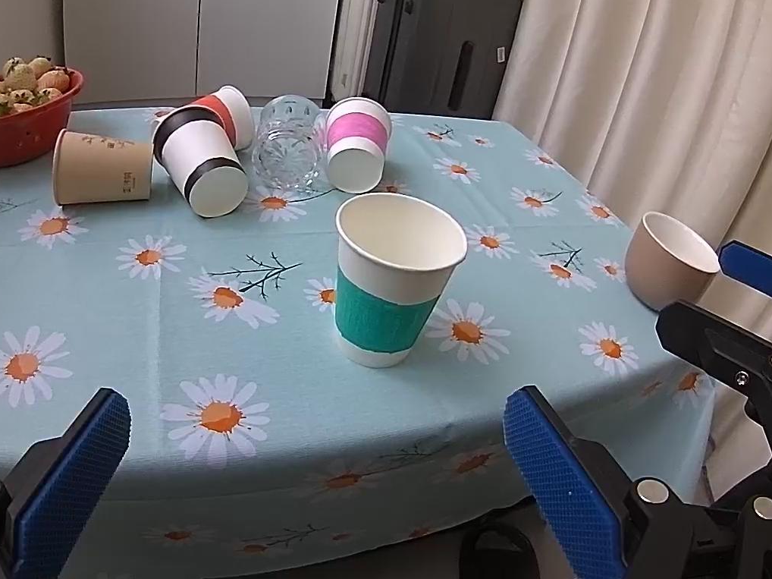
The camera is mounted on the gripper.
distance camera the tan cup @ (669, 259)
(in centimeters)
approximately 33.8 cm
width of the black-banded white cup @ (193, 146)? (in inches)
approximately 2.4 in
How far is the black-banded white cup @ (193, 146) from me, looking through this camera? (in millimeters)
approximately 384 mm
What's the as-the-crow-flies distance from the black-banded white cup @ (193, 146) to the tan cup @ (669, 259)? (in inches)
approximately 17.2 in
